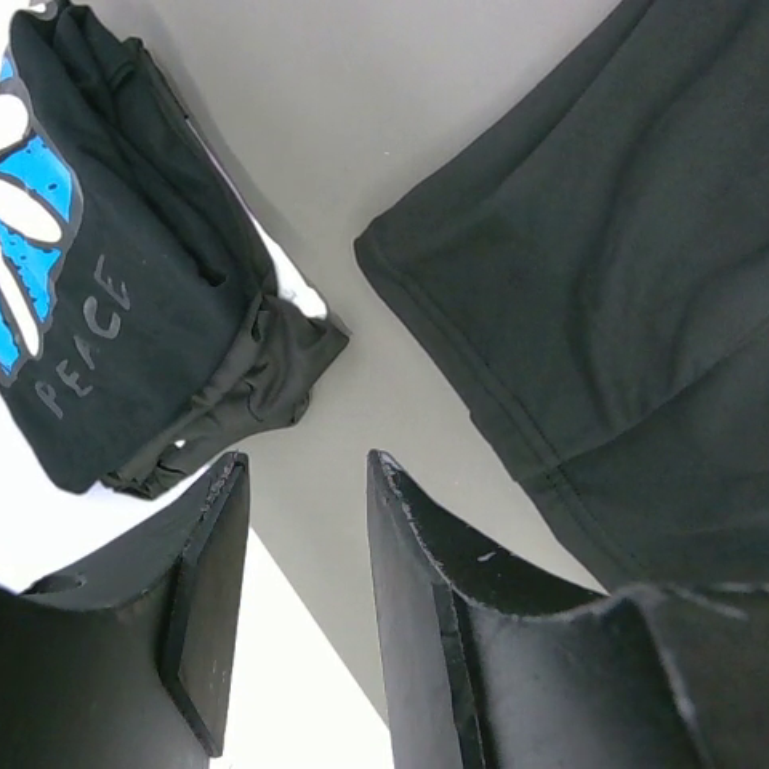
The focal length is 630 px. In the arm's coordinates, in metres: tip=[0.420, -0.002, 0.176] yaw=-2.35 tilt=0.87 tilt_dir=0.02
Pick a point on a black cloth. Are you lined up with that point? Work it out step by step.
Black cloth: at (598, 271)
Spot straight below the gripper: (540, 350)
Offset right in the image ~ 0.019 m
Offset up in the image ~ 0.032 m
Image right, in the arm's axes = (cos(yaw), sin(yaw)) = (cos(-2.35), sin(-2.35)) = (-0.703, -0.711)
Image up, in the arm's axes = (-sin(yaw), cos(yaw)) = (0.711, -0.703)
Move = offset right * image right + offset up * image up = 0.019 * (-0.703, -0.711) + 0.032 * (0.711, -0.703) = (0.009, -0.036) m
New position = tip + move = (0.420, -0.002) + (0.009, -0.036) = (0.429, -0.038) m
Distance to move = sqrt(0.009**2 + (-0.036)**2) = 0.037 m
Lined up (within 0.02 m)? 0.037 >= 0.02, so no
